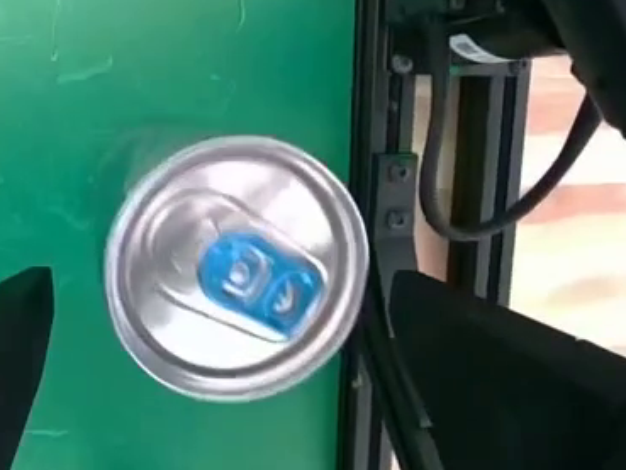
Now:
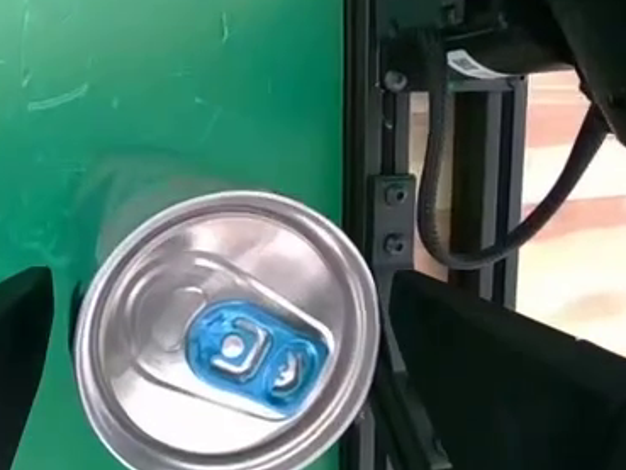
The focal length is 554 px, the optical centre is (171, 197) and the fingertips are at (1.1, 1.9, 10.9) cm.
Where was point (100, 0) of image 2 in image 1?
out of view
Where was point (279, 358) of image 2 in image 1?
[279, 286]
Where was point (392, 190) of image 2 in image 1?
[395, 168]
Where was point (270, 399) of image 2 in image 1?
[271, 322]
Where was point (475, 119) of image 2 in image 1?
[479, 104]
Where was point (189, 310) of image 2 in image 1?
[204, 241]
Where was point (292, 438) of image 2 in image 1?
[291, 359]
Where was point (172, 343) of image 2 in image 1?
[188, 269]
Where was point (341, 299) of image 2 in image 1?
[335, 237]
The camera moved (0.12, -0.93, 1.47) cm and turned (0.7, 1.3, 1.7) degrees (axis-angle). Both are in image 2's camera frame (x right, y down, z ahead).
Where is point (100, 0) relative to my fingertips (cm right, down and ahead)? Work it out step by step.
Same point in image 1: out of view, so can't triangulate
Estimated depth: about 20.3 cm
Right of the camera = (x - centre x) * depth / focal length = (100 - 171) * 20.3 / 554 = -2.6 cm
Down from the camera = (y - centre y) * depth / focal length = (0 - 197) * 20.3 / 554 = -7.2 cm
Offset = (right, down, depth) - fingertips = (-2.6, -7.2, 20.3) - (1.1, 1.9, 10.9) = (-3.7, -9.1, 9.4) cm
If I closed now, would that point be between the fingertips? no
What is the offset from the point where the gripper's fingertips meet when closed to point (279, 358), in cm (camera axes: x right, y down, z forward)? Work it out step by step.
Same point in image 1: (279, 286)
Lens distortion: small
With the camera's turn undone = (279, 286) rotated by (-0.7, -1.3, -1.7) degrees = (269, 290)
Parallax in y = 290 - 358 = -68 px
Pixels from centre = 290 - 197 = 93 px
Depth = (focal length * move down - pixels from centre * move ahead) / parallax = (554 * (-0.93) - 93 * 1.47) / (-68) = (-515.22 - 136.71) / (-68) = -651.93 / (-68) = 9.6 cm
Right of the camera = (x - centre x) * depth / focal length = (279 - 171) * 9.6 / 554 = 1.9 cm
Down from the camera = (y - centre y) * depth / focal length = (358 - 197) * 9.6 / 554 = 2.8 cm
Offset = (right, down, depth) - fingertips = (1.9, 2.8, 9.6) - (1.1, 1.9, 10.9) = (0.8, 0.9, -1.3) cm
If I closed now, would that point be between the fingertips? yes
